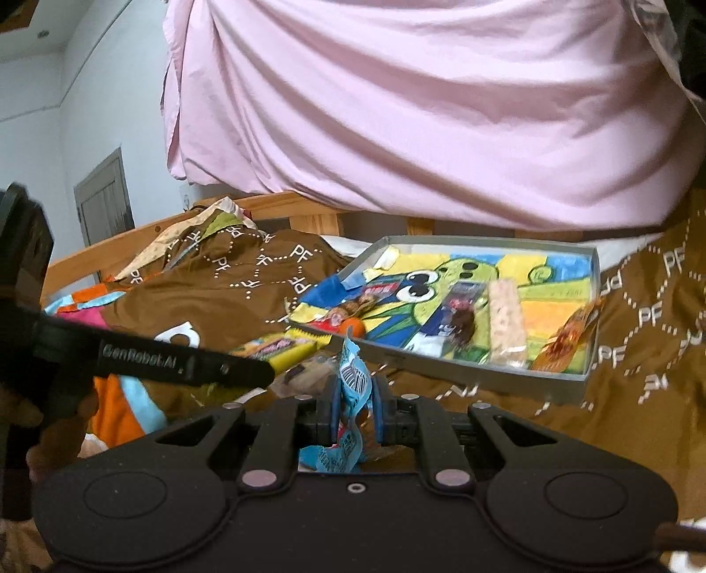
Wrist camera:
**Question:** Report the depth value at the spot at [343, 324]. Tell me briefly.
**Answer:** The camera is 0.376 m from the spot at [343, 324].

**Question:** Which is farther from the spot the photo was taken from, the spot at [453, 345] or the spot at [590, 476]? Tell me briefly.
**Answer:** The spot at [453, 345] is the farther one.

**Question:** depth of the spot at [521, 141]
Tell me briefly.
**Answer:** About 0.421 m.

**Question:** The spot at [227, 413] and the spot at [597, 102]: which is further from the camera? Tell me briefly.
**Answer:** It would be the spot at [597, 102].

